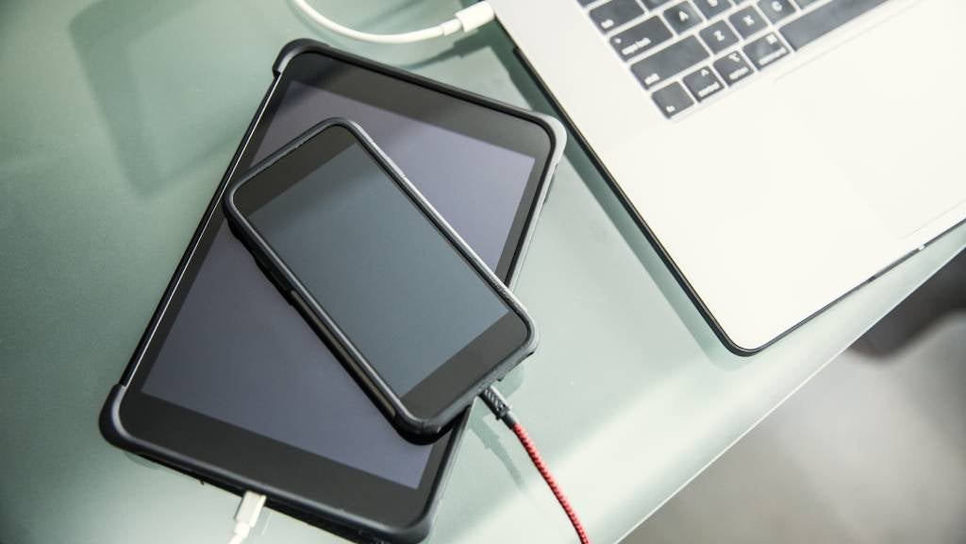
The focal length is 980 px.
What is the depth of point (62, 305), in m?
0.49
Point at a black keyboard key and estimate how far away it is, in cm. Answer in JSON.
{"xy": [670, 62], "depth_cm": 51.5}
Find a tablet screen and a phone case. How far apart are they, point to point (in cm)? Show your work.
Tablet screen: pixel (268, 336), depth ≈ 46.2 cm
Phone case: pixel (332, 327), depth ≈ 45.0 cm
Difference across the image ≈ 3.3 cm
Depth difference = 46.2 - 45.0 = 1.2 cm
Straight-line distance = sqrt(difference across the image^2 + depth difference^2) = sqrt(3.3^2 + 1.2^2) = 3.5 cm
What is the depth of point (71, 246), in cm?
50.0
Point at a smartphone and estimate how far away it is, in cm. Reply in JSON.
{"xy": [379, 275], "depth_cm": 46.6}
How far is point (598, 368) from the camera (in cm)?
50.5
